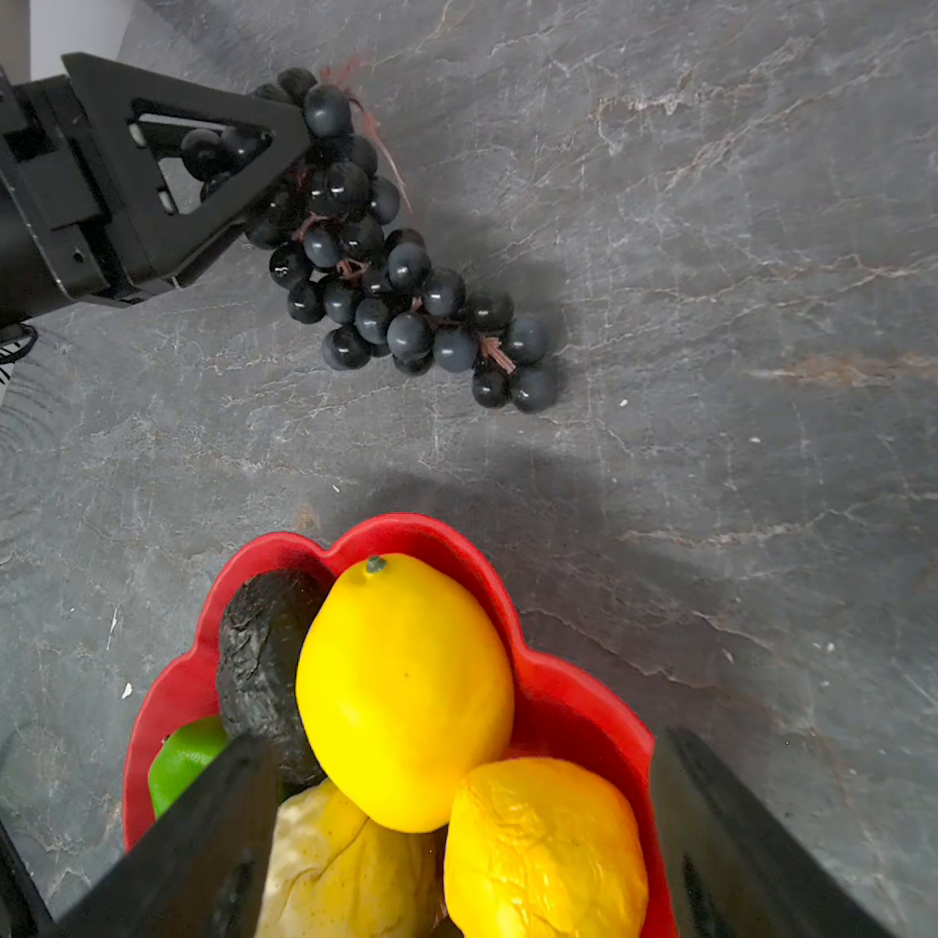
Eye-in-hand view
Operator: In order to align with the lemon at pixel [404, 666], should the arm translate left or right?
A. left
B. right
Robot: A
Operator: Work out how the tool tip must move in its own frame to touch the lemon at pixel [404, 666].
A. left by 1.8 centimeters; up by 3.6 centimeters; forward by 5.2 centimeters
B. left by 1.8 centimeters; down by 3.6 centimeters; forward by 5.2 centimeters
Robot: B
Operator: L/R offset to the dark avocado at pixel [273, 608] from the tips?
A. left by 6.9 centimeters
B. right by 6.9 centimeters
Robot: A
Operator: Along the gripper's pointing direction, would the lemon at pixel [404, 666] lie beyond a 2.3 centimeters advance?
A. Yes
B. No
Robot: A
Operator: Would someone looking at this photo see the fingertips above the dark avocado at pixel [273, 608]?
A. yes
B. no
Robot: B
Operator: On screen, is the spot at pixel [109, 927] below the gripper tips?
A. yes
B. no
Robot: A
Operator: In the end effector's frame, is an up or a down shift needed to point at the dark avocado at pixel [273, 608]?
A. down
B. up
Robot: A
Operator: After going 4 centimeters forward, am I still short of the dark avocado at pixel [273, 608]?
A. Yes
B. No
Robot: A
